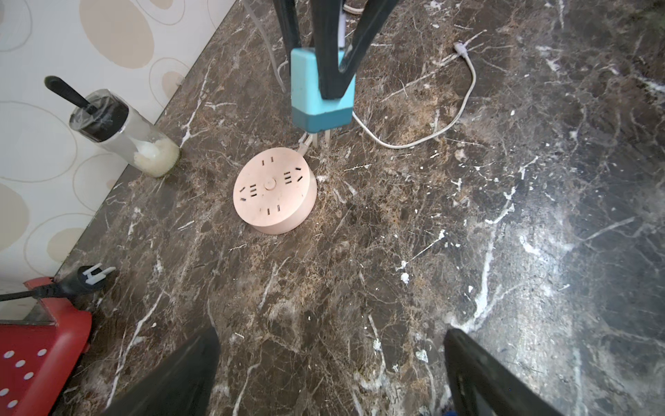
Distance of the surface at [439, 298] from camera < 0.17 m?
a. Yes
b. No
b. No
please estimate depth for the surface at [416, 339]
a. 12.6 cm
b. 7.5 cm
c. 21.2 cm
c. 21.2 cm
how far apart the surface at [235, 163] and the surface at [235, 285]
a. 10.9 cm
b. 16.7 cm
b. 16.7 cm
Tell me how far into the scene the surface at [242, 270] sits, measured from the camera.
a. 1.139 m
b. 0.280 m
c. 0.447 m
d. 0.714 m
b. 0.280 m
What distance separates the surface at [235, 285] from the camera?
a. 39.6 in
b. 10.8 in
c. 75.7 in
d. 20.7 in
b. 10.8 in
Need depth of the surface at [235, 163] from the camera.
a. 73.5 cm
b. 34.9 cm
b. 34.9 cm
